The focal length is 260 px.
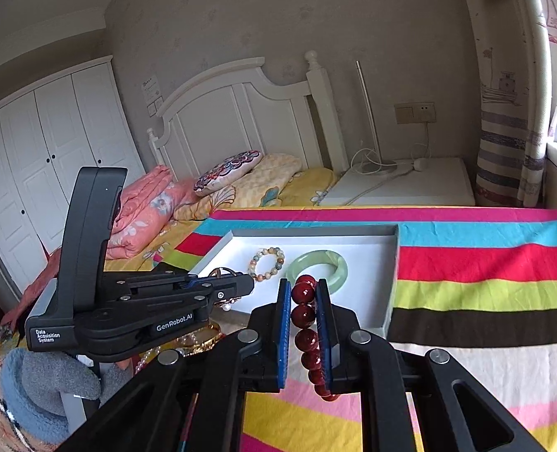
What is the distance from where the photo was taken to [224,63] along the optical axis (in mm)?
1206

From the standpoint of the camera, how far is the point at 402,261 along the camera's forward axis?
0.297m

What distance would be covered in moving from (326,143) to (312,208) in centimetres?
74.7

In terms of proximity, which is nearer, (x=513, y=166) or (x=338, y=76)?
(x=513, y=166)

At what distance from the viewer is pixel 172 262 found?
0.499 m

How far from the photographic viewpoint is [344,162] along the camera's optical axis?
44.53 inches

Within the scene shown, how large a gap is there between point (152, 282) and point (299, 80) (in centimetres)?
116.2

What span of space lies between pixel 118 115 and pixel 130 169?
544 millimetres

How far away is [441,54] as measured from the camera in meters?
0.674

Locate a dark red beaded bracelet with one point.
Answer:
(306, 324)

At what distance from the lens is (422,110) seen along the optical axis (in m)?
0.853

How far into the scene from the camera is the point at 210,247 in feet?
1.663

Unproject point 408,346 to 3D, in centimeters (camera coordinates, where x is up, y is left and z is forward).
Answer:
(-11.3, -11.8, 19.6)

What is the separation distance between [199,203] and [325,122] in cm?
69.7

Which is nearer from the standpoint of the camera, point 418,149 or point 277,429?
point 277,429

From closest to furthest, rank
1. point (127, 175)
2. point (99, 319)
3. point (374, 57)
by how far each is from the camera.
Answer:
point (99, 319), point (374, 57), point (127, 175)

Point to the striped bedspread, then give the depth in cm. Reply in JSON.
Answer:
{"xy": [505, 283], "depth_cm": 19.3}

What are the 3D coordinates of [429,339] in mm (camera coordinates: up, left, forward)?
(-108, -139, 191)

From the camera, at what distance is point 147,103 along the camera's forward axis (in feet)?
5.684
